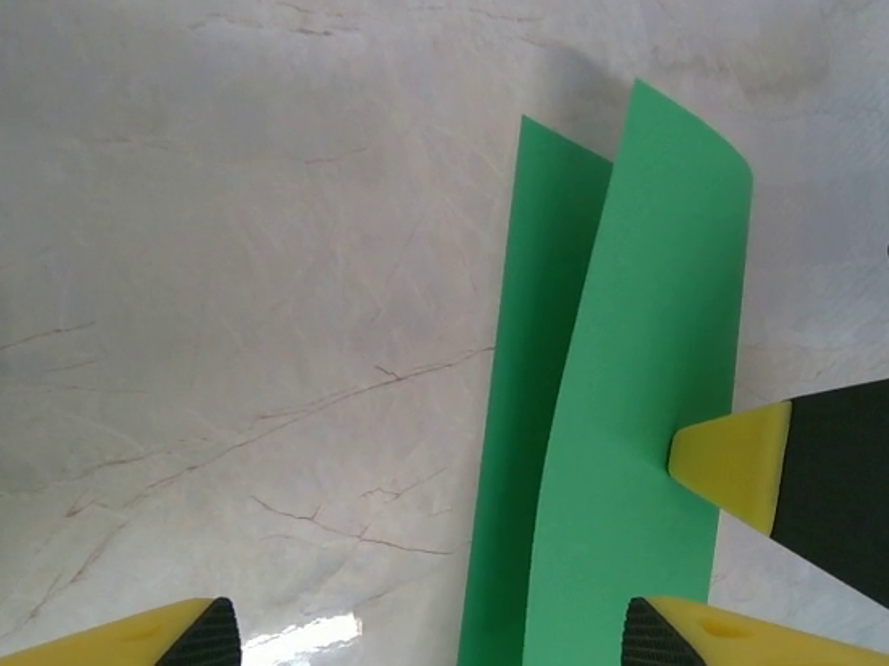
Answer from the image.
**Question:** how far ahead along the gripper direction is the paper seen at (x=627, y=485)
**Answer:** Approx. 9.0 centimeters

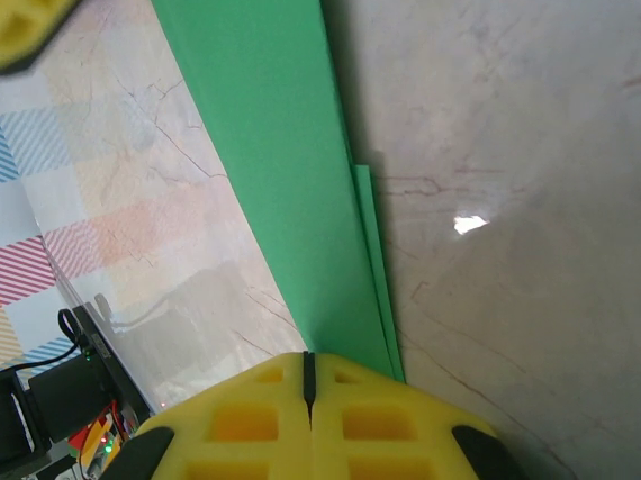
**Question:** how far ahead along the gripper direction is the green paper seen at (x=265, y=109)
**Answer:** Approx. 0.8 centimeters

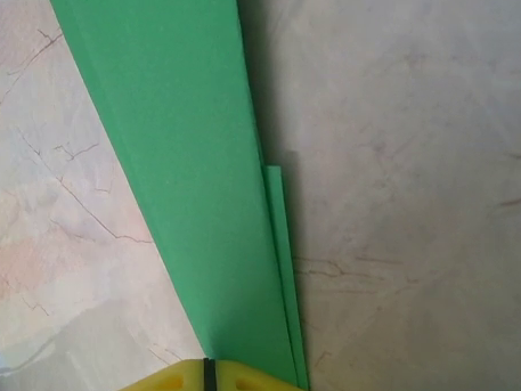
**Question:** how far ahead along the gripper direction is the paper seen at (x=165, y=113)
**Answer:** Approx. 0.9 centimeters

